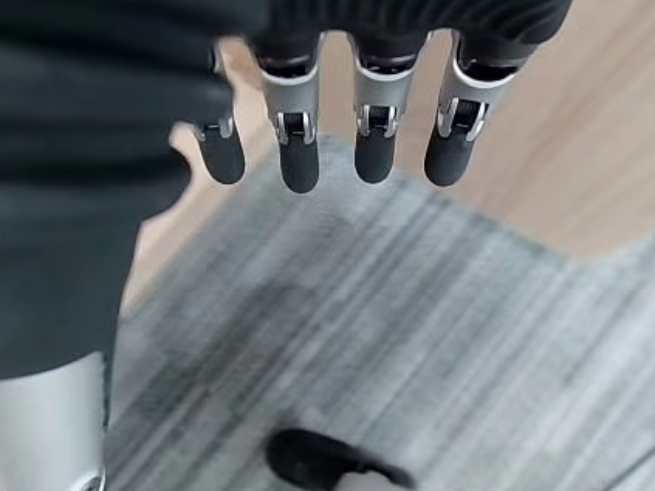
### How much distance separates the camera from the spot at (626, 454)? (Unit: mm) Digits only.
621

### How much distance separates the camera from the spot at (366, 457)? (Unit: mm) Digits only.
599

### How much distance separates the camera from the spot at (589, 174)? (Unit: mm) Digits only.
466

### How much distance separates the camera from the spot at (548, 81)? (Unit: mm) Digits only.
392

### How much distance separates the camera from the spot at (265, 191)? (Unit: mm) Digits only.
676

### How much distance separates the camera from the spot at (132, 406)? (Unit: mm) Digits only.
598

